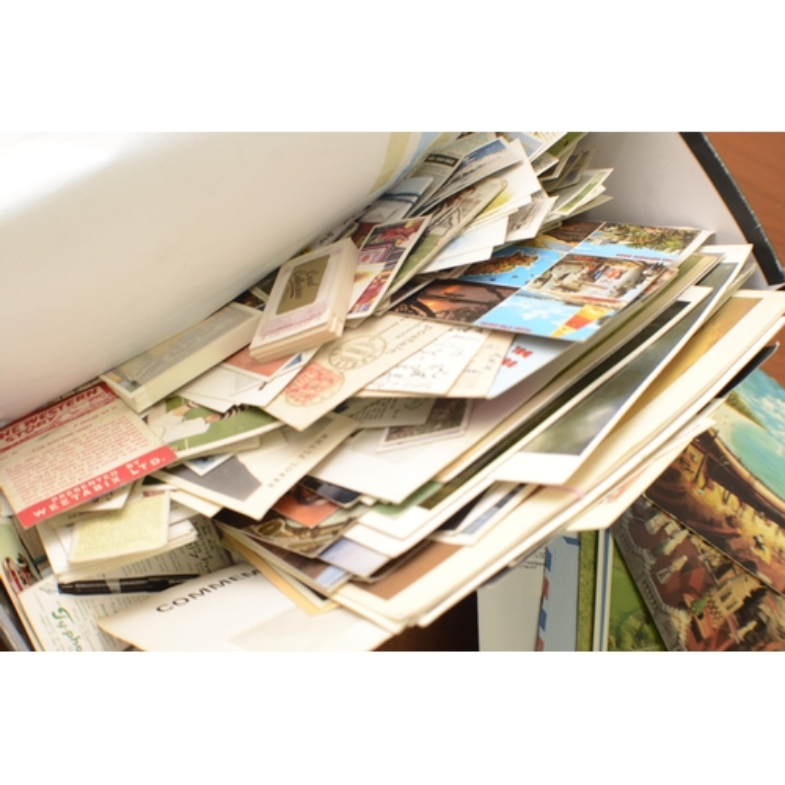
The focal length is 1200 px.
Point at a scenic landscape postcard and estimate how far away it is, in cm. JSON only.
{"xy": [504, 310], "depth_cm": 60.8}
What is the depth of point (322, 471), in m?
0.59
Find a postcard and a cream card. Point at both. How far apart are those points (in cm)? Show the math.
Postcard: at (606, 396), depth: about 58.8 cm
Cream card: at (350, 366), depth: about 59.4 cm
Offset across the image: about 12.6 cm
Depth offset = 59.4 - 58.8 = 0.6 cm
Total distance = sqrt(offset across the image^2 + depth offset^2) = sqrt(12.6^2 + 0.6^2) = 12.6 cm
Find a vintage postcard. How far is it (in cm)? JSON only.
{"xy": [407, 460], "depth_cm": 57.4}
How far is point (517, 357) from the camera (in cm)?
57.6
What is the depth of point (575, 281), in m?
0.63
